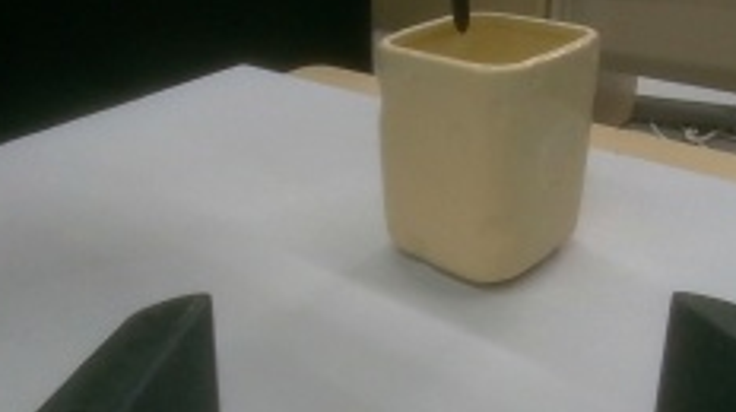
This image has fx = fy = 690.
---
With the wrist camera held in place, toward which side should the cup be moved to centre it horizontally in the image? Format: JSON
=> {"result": "left"}
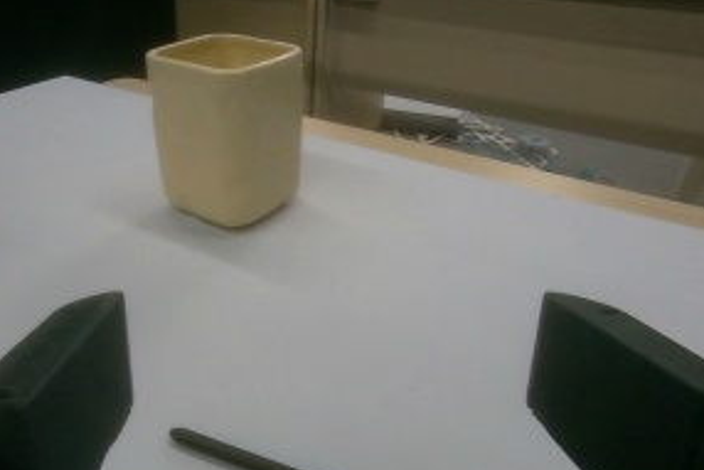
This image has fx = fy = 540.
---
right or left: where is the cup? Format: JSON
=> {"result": "left"}
